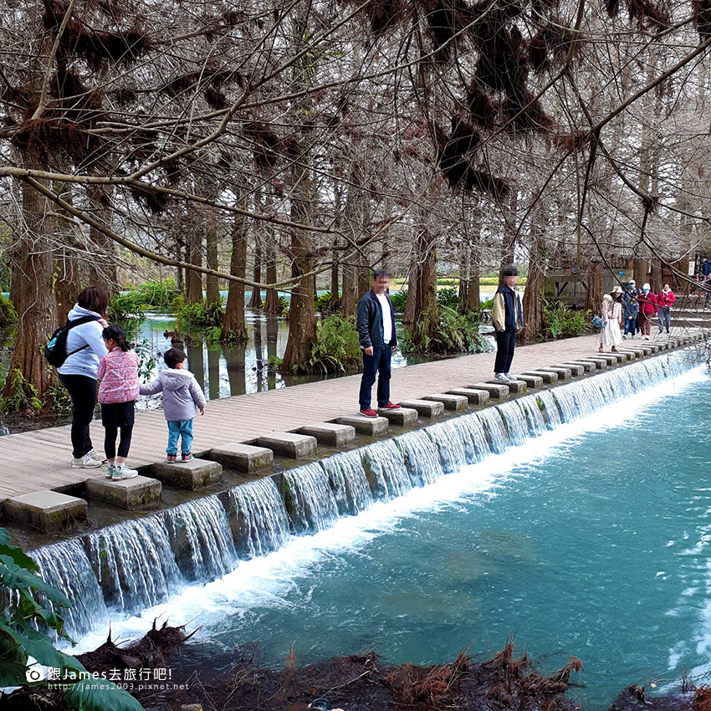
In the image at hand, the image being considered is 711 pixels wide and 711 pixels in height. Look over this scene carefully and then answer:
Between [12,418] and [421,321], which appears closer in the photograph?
[12,418]

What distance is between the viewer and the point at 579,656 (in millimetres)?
5512

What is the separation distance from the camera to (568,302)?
32.7 metres

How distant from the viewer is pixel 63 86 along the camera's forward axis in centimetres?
537

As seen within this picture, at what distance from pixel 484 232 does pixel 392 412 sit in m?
14.1

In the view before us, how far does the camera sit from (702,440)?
41.6 ft

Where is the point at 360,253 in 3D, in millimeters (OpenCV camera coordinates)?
(34, -644, 4816)

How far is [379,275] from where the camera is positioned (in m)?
9.41

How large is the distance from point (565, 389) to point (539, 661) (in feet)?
29.1

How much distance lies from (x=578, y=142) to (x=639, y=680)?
11.9ft

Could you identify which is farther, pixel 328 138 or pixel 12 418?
pixel 12 418

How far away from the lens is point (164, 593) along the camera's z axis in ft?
20.8

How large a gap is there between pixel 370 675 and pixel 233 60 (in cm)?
453

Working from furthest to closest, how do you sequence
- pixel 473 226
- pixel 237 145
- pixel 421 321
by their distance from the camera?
1. pixel 421 321
2. pixel 473 226
3. pixel 237 145

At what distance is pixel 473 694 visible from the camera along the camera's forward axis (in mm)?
4816

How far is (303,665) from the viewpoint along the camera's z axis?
17.3 feet

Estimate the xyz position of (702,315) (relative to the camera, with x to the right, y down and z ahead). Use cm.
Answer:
(218, -25, 477)

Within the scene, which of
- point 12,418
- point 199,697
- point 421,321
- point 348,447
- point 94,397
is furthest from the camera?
point 421,321

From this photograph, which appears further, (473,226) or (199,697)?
(473,226)

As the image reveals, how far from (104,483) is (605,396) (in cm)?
1138

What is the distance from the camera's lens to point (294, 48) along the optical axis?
21.1ft

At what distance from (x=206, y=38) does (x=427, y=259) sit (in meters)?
13.9

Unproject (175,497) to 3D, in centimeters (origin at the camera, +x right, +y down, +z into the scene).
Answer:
(-161, 127, 680)
